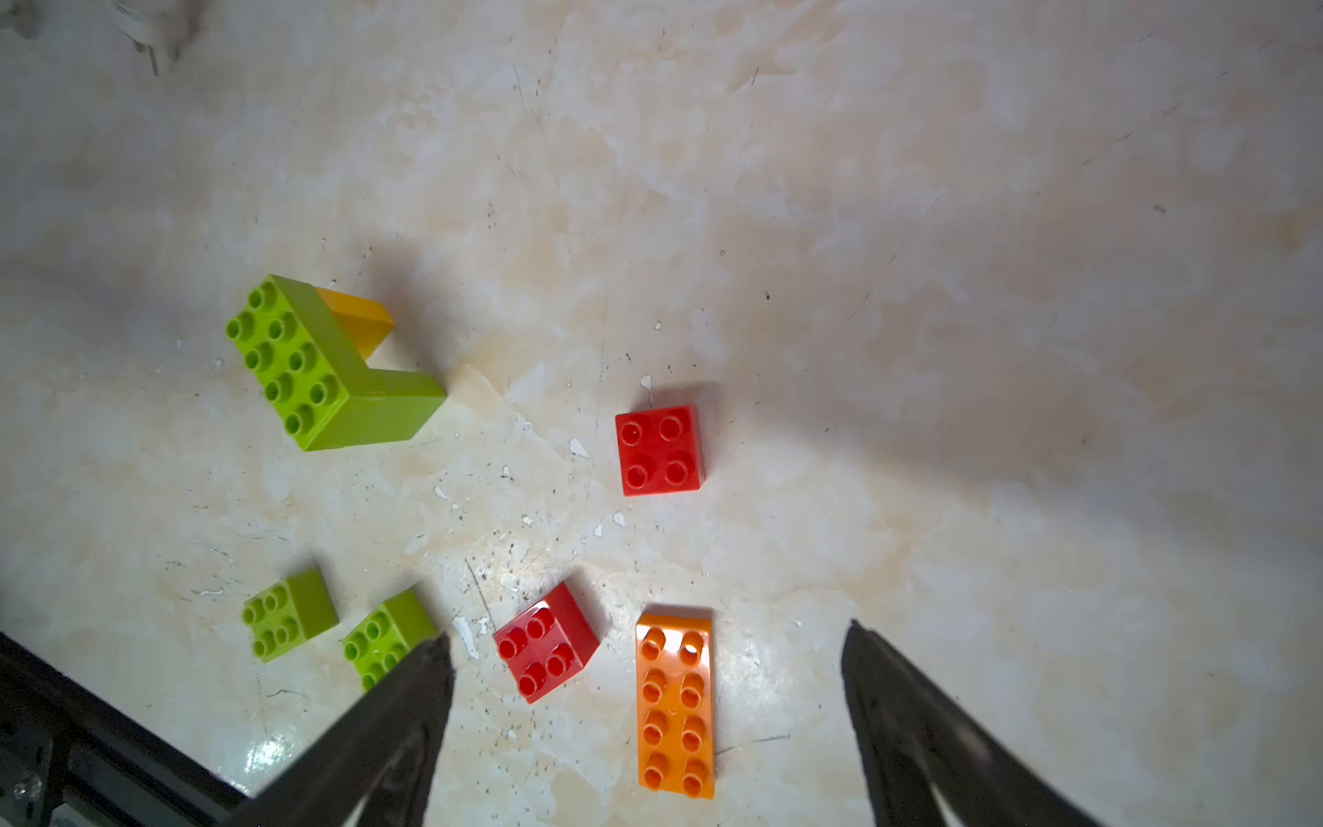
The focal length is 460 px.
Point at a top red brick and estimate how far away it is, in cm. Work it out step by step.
Position in the image: (659, 440)
Edge pixels: (619, 456), (700, 446)
Size in pixels = sqrt((700 - 619)**2 + (456 - 446)**2) = 82 px
Real size ~ 3.4 cm
Distance from the camera = focal length * real size / size in pixels = 460 * 3.4 / 82 = 19.1 cm
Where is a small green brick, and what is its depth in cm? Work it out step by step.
Position in the image: (291, 613)
Edge pixels: (272, 586), (303, 641)
Size in pixels = sqrt((303 - 272)**2 + (641 - 586)**2) = 63 px
Real size ~ 3.0 cm
Distance from the camera = focal length * real size / size in pixels = 460 * 3.0 / 63 = 21.9 cm
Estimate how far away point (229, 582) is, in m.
0.270
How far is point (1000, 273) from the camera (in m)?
0.173
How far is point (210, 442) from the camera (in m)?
0.276
